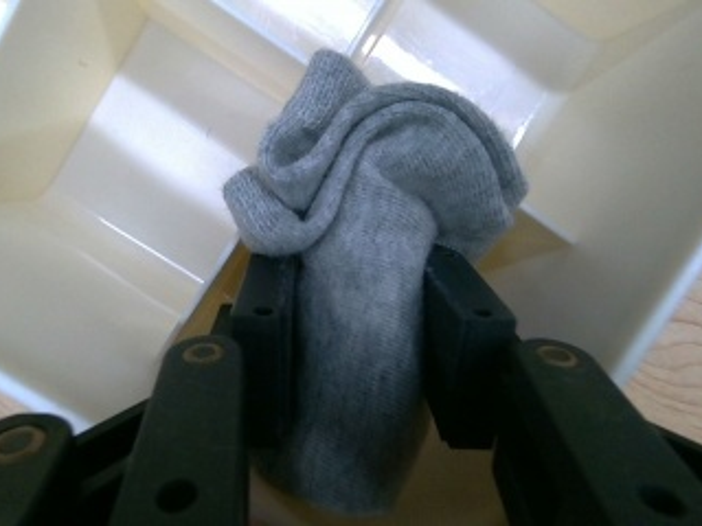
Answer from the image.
> Compute the depth of the compartment wall at 14,272 in camera coordinates. No need to be exact.
0.09 m
> Compute the depth of the rolled grey sock at 380,187 in camera coordinates. No need to be exact.
0.09 m
> Compute the depth of the point at 485,391 in camera coordinates. No need to be exact.
0.08 m
> Compute the depth of the point at 286,169 in camera coordinates. No need to be exact.
0.09 m
> Compute the depth of the point at 595,421 in camera coordinates. No need to be exact.
0.06 m
> Compute the depth of the point at 652,71 in camera coordinates. No need to be exact.
0.11 m
> quick q: the point at 472,154 farther from cam than the point at 159,55?
No
